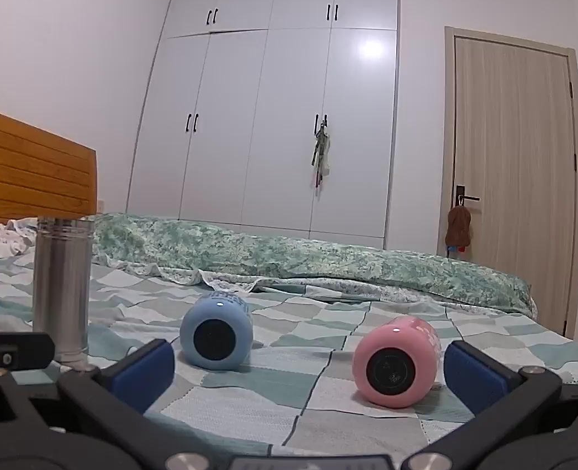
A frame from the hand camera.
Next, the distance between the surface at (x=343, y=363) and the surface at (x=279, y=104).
About 7.6 feet.
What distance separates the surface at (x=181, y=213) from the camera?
About 8.8 feet.
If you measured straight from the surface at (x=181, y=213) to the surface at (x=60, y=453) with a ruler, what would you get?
About 8.9 feet.
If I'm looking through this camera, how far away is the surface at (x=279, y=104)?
About 8.4 feet.
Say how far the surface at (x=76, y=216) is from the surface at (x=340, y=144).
About 5.3 feet.
